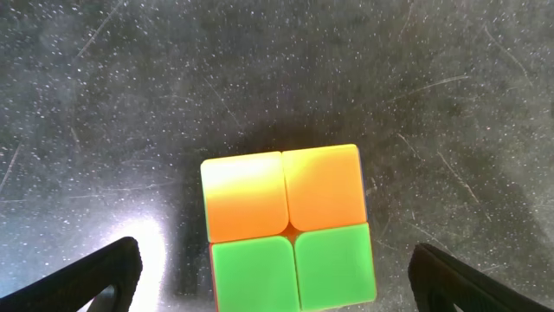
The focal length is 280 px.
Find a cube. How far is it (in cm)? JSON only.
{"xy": [331, 250], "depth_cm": 10.3}
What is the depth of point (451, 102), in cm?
15.5
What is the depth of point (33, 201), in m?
0.131
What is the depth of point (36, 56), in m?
0.133
